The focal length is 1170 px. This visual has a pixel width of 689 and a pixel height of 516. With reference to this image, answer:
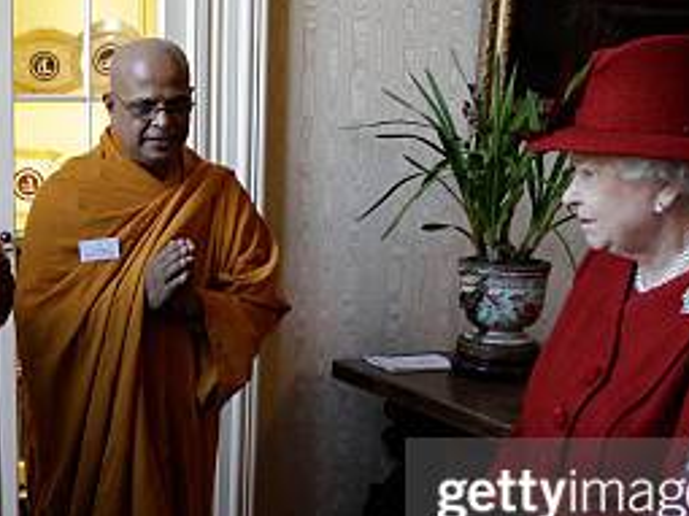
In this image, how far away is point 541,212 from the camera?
312 centimetres

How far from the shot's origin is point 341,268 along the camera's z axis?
11.1ft

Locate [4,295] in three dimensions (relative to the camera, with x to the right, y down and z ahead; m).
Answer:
(-0.72, 0.08, 2.44)

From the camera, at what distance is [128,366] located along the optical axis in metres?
2.52

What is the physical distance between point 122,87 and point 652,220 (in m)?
1.24

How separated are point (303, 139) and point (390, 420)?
33.6 inches

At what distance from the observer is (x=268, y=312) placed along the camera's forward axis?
2.68 m

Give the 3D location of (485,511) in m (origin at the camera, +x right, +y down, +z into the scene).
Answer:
(0.27, 0.49, 2.28)

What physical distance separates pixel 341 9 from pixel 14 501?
5.29ft

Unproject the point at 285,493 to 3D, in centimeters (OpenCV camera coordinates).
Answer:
(-18, 69, 342)

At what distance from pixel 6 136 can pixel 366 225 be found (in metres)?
1.04

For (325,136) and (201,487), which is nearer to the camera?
(201,487)

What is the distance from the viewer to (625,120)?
1815 millimetres

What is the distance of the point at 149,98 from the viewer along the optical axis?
2.53 m

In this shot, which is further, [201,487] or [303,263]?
[303,263]

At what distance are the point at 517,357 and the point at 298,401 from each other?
671 millimetres

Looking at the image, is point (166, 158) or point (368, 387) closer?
point (166, 158)

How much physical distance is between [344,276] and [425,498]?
2.21 feet

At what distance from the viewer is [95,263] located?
257 centimetres

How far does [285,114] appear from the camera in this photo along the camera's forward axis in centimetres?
327

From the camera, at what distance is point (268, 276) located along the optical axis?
8.81 ft
